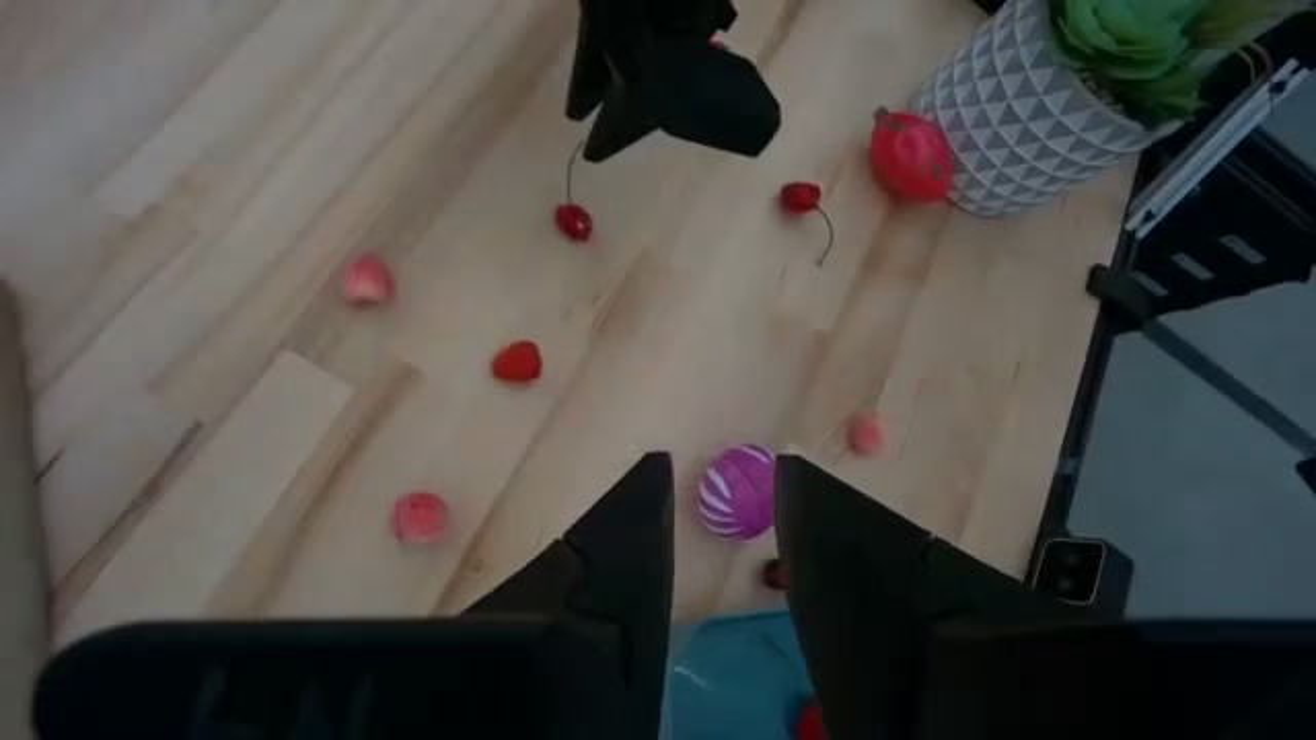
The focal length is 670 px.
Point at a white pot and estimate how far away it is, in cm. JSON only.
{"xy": [1035, 132], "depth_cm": 42.4}
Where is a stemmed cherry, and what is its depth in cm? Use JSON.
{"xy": [802, 194], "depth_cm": 45.0}
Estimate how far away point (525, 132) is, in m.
0.417
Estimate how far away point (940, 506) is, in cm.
44.6
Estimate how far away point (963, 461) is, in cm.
46.1
